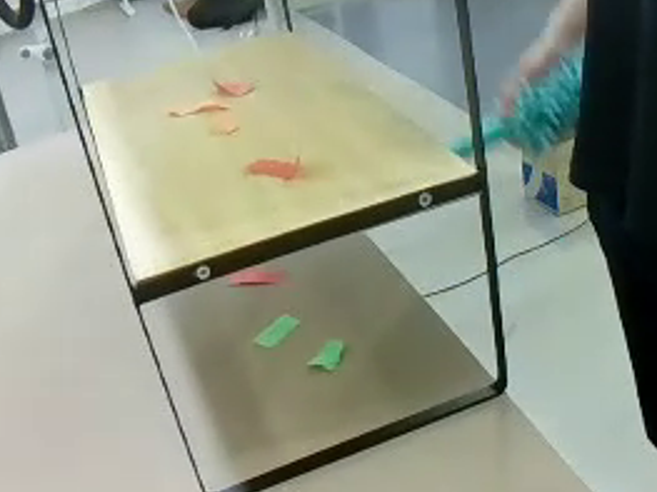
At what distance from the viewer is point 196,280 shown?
478 mm

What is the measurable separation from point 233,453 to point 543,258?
187.8 centimetres

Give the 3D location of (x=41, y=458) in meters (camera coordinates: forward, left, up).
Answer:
(0.611, 0.208, -0.148)

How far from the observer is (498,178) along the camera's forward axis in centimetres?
282.2

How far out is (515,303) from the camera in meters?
2.18

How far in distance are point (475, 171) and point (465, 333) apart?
5.359ft

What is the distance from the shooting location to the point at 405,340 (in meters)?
0.65

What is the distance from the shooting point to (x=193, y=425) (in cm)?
61.3

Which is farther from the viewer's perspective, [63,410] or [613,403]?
[613,403]

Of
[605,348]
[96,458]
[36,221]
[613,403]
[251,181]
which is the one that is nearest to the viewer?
[251,181]

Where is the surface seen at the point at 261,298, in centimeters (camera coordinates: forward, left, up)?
(74.1, 5.6, -4.3)

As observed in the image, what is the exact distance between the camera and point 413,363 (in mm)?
626

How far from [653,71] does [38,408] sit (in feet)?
1.78

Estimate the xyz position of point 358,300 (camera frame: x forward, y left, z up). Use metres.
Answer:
(0.714, -0.023, -0.043)

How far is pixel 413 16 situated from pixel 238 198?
4.17 metres

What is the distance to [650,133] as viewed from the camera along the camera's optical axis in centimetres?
68.7

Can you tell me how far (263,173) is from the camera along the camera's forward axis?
0.56 meters

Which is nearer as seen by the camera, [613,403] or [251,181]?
[251,181]

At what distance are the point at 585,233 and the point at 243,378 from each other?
1.91 metres

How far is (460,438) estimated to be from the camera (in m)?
0.55

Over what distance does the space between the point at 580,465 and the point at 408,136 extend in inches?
49.99

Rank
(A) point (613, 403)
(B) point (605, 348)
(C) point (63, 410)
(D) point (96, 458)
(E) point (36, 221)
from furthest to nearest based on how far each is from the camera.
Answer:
(B) point (605, 348), (A) point (613, 403), (E) point (36, 221), (C) point (63, 410), (D) point (96, 458)

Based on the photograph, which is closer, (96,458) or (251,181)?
(251,181)
